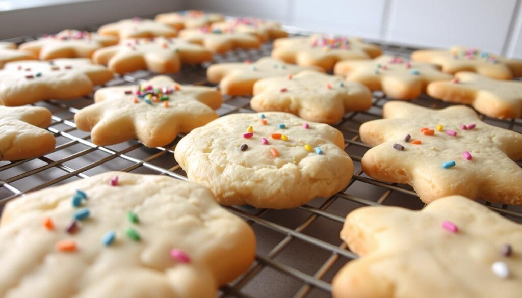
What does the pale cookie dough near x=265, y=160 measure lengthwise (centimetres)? 7.0
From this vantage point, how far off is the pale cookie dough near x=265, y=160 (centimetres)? 25.6
